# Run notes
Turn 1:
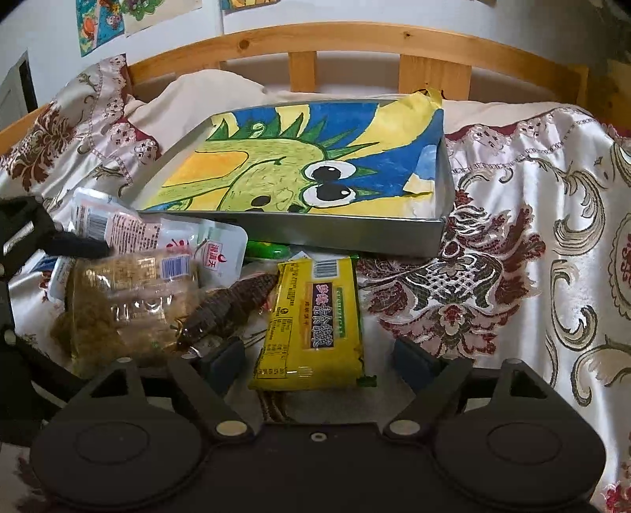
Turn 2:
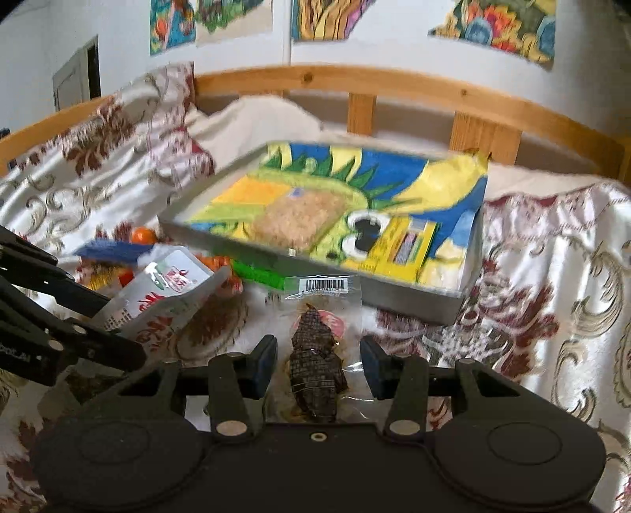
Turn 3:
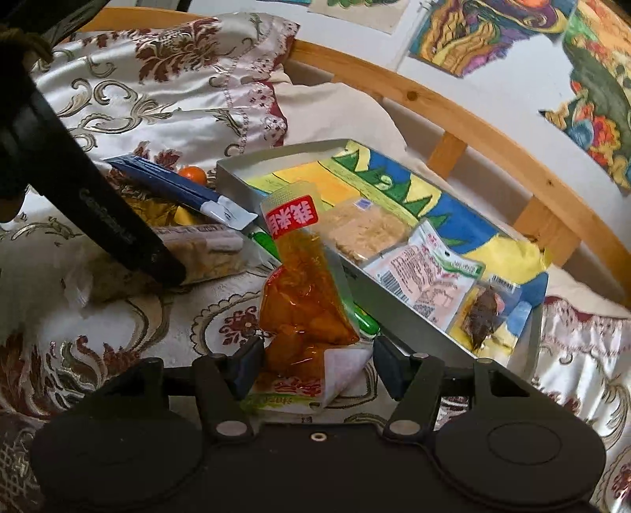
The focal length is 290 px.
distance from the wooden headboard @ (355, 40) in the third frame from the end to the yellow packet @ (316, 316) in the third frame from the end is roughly 45.1 centimetres
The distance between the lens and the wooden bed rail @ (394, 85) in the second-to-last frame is 41.2 centimetres.
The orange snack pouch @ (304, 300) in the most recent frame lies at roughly 14.5 centimetres from the camera.
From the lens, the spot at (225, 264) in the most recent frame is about 20.9 centimetres away.
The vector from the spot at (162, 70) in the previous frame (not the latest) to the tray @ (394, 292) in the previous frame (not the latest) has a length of 67.8 centimetres.
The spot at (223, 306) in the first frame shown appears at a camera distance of 17.3 centimetres.
